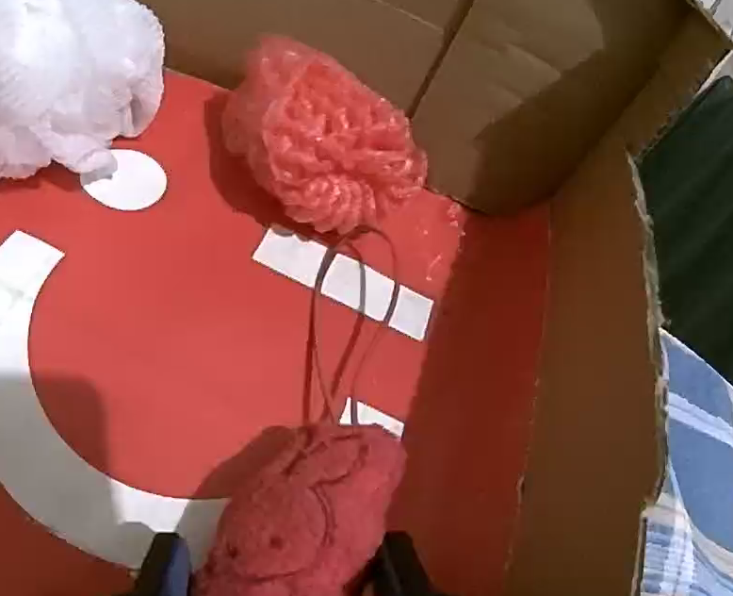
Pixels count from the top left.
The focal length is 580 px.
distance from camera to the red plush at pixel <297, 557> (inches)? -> 3.9 inches from the camera.
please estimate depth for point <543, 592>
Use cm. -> 10.9 centimeters from the camera.
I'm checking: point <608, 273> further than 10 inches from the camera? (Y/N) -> N
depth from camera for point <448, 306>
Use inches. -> Estimated at 8.4 inches.
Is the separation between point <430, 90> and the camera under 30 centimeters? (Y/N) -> Y
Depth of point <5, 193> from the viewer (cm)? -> 16.5 centimeters.
